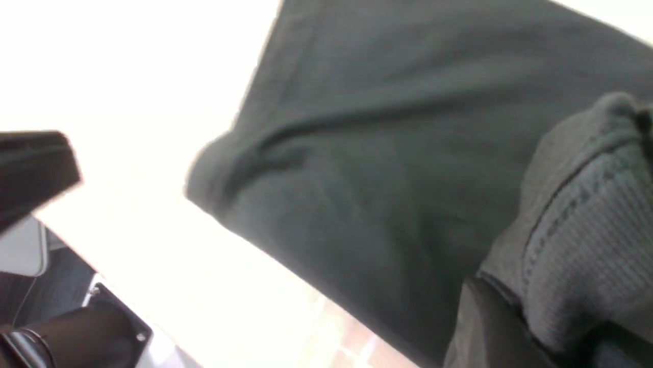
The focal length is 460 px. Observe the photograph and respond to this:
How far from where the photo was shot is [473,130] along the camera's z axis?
0.291 m

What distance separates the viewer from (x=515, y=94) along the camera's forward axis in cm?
27.9

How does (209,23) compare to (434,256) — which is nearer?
(434,256)

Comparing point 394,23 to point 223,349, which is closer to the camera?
point 394,23

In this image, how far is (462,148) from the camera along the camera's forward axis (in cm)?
29.5

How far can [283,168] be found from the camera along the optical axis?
0.370m

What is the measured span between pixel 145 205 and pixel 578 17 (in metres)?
0.378

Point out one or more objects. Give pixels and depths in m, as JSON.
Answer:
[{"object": "shirt", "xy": [383, 179], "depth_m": 0.322}]

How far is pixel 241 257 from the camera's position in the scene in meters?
0.392

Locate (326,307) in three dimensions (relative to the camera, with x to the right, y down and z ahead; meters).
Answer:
(-0.008, 0.089, 0.358)

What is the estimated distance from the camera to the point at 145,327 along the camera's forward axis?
1.532 ft

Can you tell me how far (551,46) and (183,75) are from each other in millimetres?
297

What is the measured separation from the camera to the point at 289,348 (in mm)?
375

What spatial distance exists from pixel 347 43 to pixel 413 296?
0.189m

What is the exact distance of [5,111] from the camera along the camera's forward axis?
0.523 metres

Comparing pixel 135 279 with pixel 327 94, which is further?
pixel 135 279

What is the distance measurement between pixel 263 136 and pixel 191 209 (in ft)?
0.329

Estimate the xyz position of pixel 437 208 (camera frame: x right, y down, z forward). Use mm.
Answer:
(67, 10, 306)
